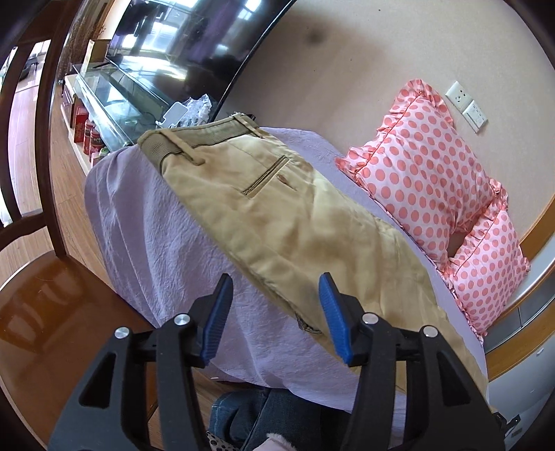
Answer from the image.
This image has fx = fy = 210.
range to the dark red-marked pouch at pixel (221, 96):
Can't see any dark red-marked pouch.
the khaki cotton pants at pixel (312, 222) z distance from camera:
17.8 centimeters.
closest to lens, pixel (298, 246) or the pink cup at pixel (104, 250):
Not visible.
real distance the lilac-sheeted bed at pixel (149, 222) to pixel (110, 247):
11.5 centimeters.
